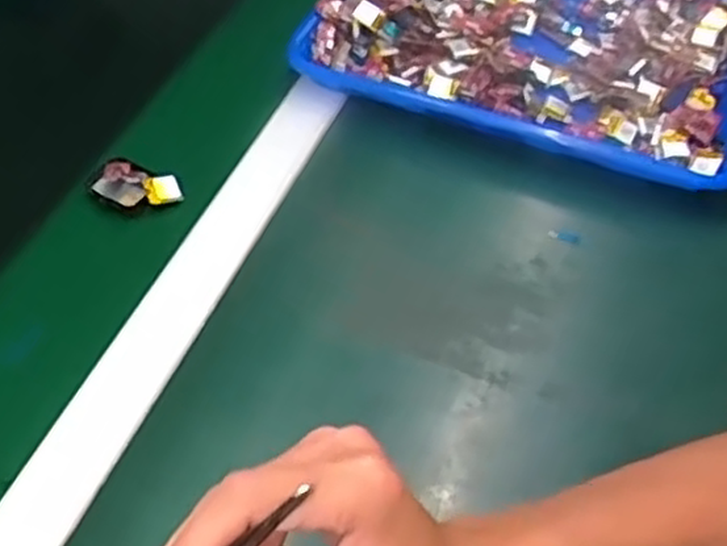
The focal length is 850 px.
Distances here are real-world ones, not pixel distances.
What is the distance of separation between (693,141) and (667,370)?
0.186 metres

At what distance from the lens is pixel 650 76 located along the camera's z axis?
63.2 centimetres

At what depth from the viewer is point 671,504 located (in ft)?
1.275

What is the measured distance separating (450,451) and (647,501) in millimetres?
107

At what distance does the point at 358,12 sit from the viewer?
2.067 feet

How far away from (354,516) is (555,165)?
1.246ft

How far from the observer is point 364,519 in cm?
30.0

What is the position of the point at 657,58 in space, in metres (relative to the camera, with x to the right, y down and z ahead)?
(0.220, -0.160, 0.632)

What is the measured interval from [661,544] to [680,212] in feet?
0.830

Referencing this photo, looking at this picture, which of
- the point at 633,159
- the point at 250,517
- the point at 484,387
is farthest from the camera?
the point at 633,159

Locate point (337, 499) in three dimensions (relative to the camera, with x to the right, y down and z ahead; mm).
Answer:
(-9, 78, 296)

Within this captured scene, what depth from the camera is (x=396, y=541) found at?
311mm

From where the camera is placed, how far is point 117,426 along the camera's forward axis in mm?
448

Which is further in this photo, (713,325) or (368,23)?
(368,23)

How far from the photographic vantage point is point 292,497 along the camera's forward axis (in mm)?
291

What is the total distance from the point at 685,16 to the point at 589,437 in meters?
0.384

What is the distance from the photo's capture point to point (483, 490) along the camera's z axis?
447 mm

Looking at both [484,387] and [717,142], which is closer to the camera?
[484,387]

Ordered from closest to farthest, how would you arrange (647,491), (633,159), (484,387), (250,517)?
(250,517) < (647,491) < (484,387) < (633,159)

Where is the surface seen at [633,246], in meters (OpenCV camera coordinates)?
(0.170, -0.017, 0.538)

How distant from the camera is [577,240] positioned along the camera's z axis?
21.57 inches

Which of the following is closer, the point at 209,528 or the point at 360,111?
the point at 209,528

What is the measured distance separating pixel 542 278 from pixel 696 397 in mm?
110
